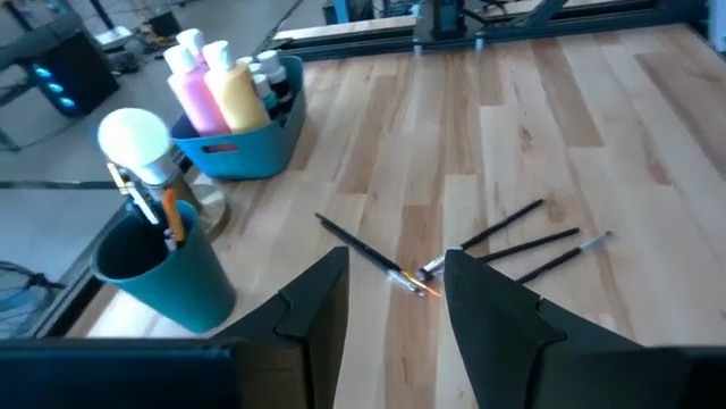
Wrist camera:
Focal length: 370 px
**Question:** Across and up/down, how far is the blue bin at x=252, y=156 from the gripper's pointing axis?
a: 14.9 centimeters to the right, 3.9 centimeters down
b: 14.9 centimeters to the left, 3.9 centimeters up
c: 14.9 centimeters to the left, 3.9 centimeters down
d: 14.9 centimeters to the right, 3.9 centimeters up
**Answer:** c

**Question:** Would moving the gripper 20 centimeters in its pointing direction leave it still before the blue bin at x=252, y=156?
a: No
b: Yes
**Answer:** b

